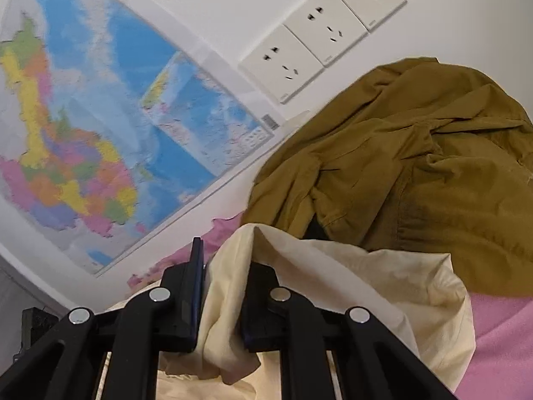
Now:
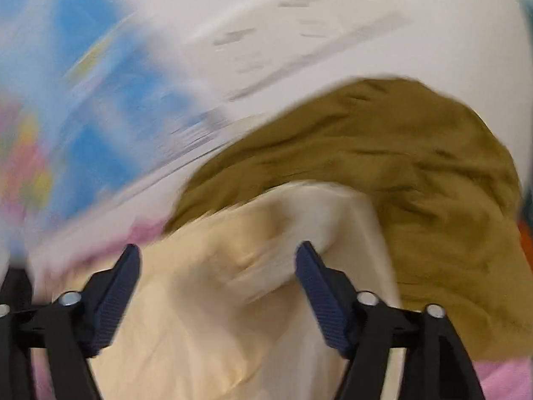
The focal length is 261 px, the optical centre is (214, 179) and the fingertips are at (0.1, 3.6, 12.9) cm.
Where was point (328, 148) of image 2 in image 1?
[364, 131]
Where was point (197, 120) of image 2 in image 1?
[257, 124]
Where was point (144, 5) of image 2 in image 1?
[197, 33]
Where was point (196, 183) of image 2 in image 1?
[263, 177]
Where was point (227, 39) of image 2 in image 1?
[272, 52]
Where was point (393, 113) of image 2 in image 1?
[412, 91]
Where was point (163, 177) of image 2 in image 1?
[235, 176]
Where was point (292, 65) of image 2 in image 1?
[329, 65]
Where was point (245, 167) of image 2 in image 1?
[300, 157]
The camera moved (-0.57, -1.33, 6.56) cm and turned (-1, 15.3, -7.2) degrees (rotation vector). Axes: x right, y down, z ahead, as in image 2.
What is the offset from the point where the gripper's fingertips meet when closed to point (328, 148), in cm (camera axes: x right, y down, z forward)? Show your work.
In image 1: (364, 131)
Lens distortion: too large to triangulate
Estimated depth ≈ 22.4 cm
Right of the camera ≈ 10.5 cm
Down from the camera ≈ -2.8 cm
From the fingertips = (right, down, depth) - fingertips = (10.5, -2.8, 22.4) - (0.1, 3.6, 12.9) = (10.4, -6.4, 9.5) cm
Between the fingers? no
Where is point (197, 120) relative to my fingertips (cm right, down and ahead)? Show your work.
In image 1: (257, 124)
Lens distortion: small
Corrected for the turn = (257, 124) rotated by (1, -15.3, 7.2) degrees = (194, 121)
Parallax in x = 194 - 197 = -3 px, too small to triangulate
Estimated depth ≈ 31.8 cm
Right of the camera = (x - centre x) · depth / focal length = (197 - 214) · 31.8 / 261 = -2.1 cm
Down from the camera = (y - centre y) · depth / focal length = (120 - 179) · 31.8 / 261 = -7.2 cm
From the fingertips = (right, down, depth) - fingertips = (-2.1, -7.2, 31.8) - (0.1, 3.6, 12.9) = (-2.2, -10.8, 18.9) cm
Between the fingers? no
